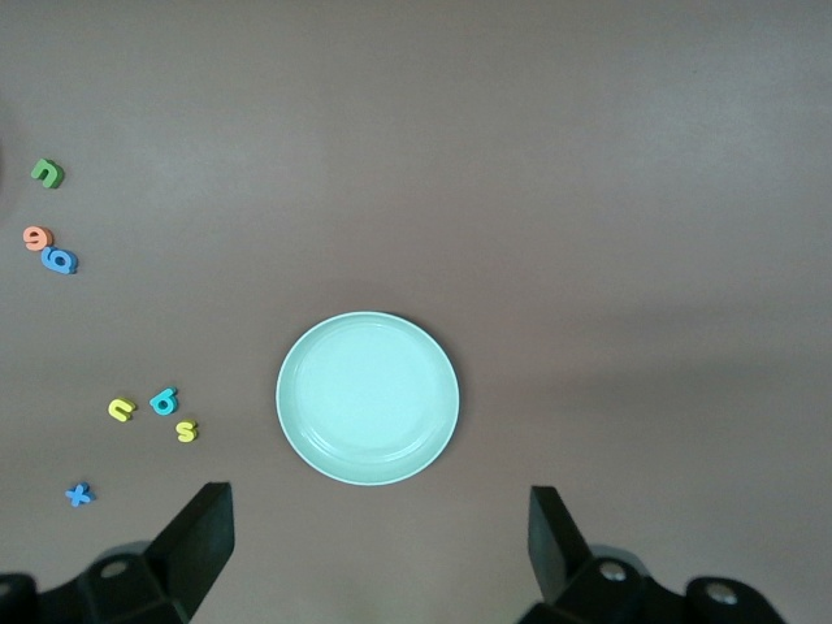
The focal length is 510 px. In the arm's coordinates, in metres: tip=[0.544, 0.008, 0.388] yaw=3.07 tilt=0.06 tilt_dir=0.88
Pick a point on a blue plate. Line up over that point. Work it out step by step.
Blue plate: pixel (368, 389)
Going straight down, the gripper lands at: (418, 309)
Error right in the picture ≈ -0.057 m
Error up in the picture ≈ -0.089 m
Picture right, in the arm's axes = (cos(yaw), sin(yaw)) = (cos(3.07), sin(3.07)) = (-0.997, 0.072)
Picture up, in the arm's axes = (-sin(yaw), cos(yaw)) = (-0.072, -0.997)
Move = error right * picture right + error up * picture up = -0.057 * (-0.997, 0.072) + (-0.089) * (-0.072, -0.997) = (0.063, 0.085) m
New position = tip + move = (0.544, 0.008) + (0.063, 0.085) = (0.607, 0.093) m
Length of the move = sqrt(0.063^2 + 0.085^2) = 0.106 m
Lined up before the move (within 0.02 m)? 0.106 >= 0.02, so no
